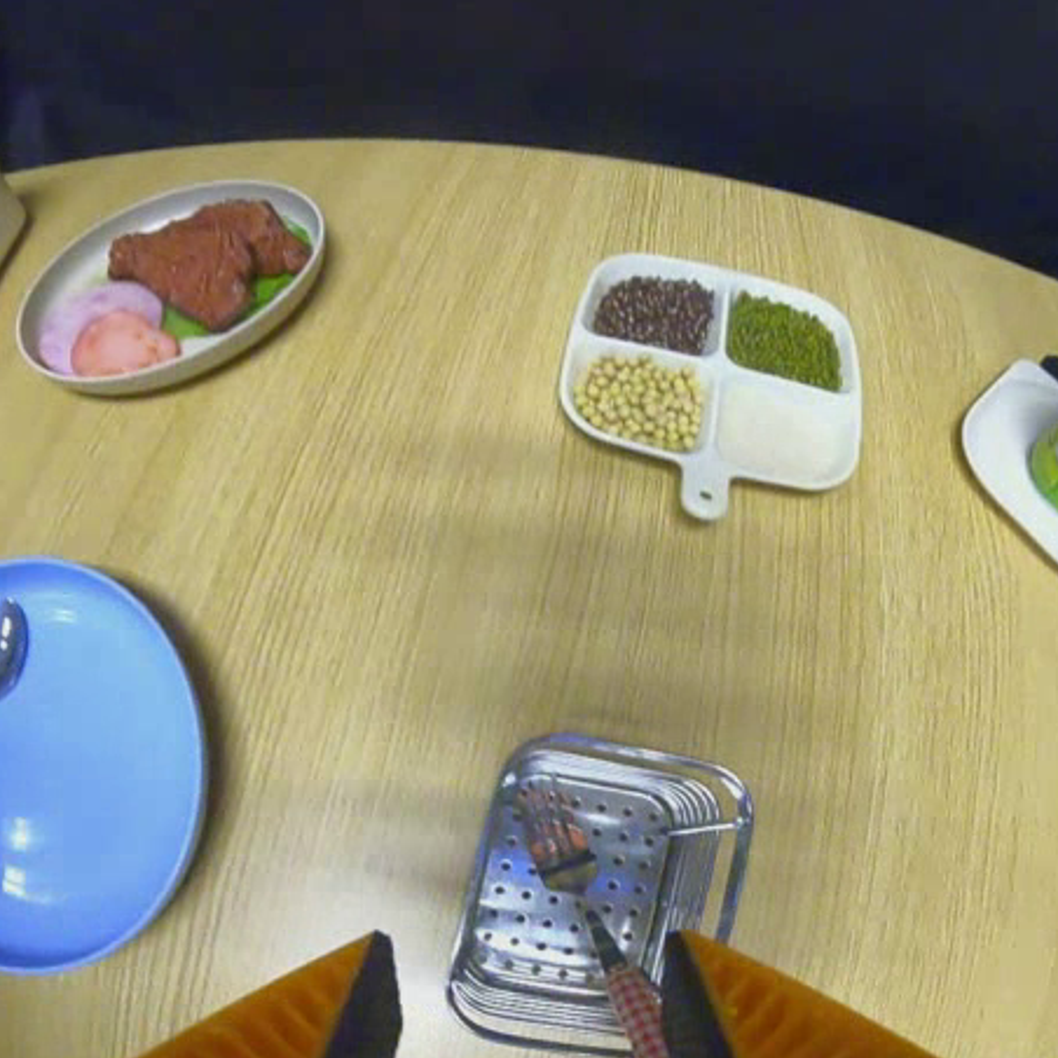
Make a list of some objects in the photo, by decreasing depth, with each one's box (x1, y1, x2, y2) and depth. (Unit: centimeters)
pink tomato slice: [73, 311, 180, 377], 35.0 cm
white divided plate: [557, 253, 861, 522], 33.4 cm
metal strainer tray: [447, 735, 751, 1056], 27.5 cm

